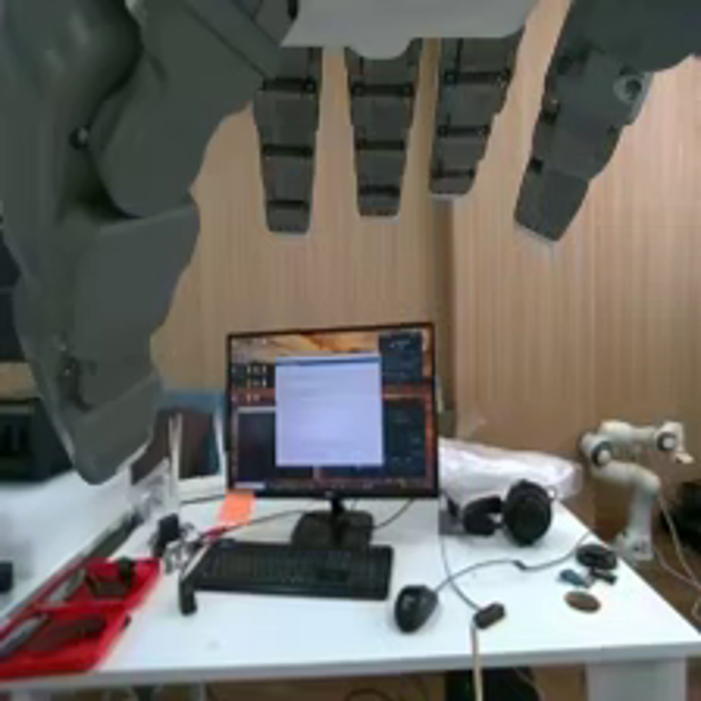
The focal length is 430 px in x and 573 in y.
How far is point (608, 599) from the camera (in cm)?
78.6
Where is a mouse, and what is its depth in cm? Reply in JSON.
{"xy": [414, 605], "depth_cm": 75.4}
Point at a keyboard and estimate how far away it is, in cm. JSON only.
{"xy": [226, 564], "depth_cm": 93.7}
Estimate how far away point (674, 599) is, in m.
2.142
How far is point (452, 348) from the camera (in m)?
2.509
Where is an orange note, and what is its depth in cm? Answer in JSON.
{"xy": [236, 508], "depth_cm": 105.1}
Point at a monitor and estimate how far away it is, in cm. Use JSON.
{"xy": [333, 414], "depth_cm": 105.8}
